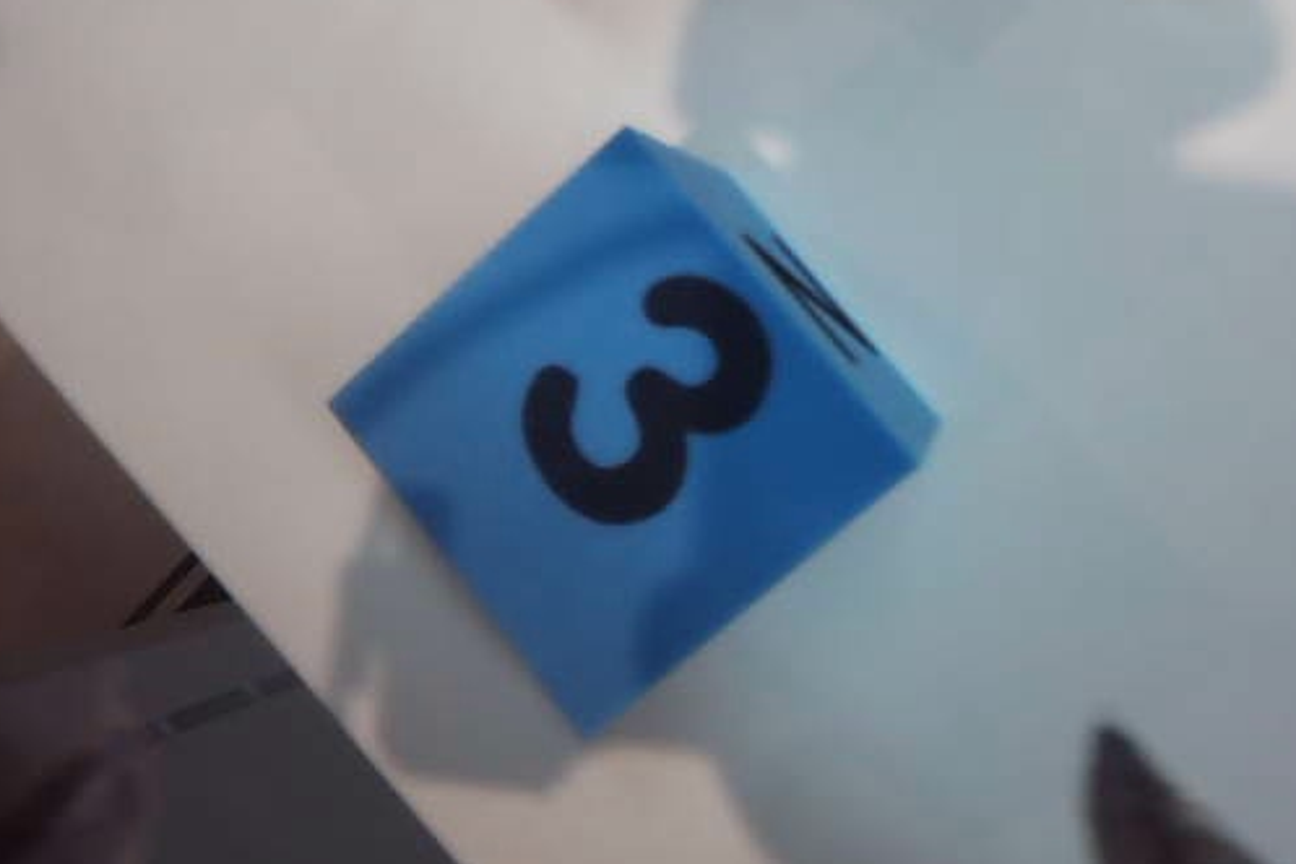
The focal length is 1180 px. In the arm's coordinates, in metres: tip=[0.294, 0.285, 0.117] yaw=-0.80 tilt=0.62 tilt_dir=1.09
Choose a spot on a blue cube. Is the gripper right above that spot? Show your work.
Blue cube: pixel (631, 428)
Spot straight below the gripper: (718, 642)
Error right in the picture: about -0.010 m
Error up in the picture: about 0.024 m
Picture right, in the arm's axes = (cos(yaw), sin(yaw)) = (cos(-0.80), sin(-0.80)) = (0.697, -0.717)
Picture up, in the arm's axes = (-sin(yaw), cos(yaw)) = (0.717, 0.697)
Move = error right * picture right + error up * picture up = -0.010 * (0.697, -0.717) + 0.024 * (0.717, 0.697) = (0.010, 0.024) m
Target = tip + move = (0.294, 0.285) + (0.010, 0.024) = (0.304, 0.309) m
Length of the move = sqrt(0.010^2 + 0.024^2) = 0.026 m
Lined up (within 0.02 m)? 0.026 >= 0.02, so no
